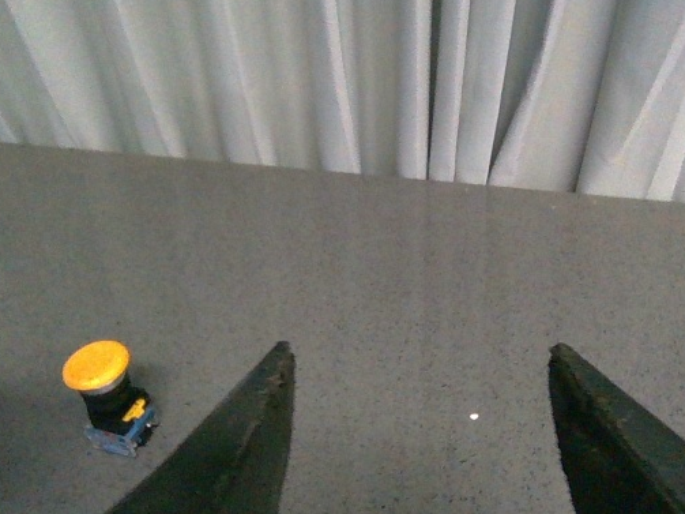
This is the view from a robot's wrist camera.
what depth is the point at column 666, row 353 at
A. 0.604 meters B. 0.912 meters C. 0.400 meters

C

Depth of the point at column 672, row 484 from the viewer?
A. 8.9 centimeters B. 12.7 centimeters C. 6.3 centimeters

C

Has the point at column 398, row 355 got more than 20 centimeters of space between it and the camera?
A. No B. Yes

B

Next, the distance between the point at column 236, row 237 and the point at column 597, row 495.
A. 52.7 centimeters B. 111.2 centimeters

A

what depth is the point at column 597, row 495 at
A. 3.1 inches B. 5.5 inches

A

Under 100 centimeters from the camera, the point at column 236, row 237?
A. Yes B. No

A

